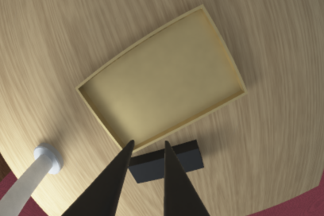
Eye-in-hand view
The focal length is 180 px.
- Based on the hand-eye camera, up or down to aim at the block at (155,162)?
- Down
- Are my fingertips within 10cm of the tray at (163,82)? Reply YES or NO.
- NO
- Guess how far the block at (155,162) is from the lens. Report lengths in cm.
- 33cm
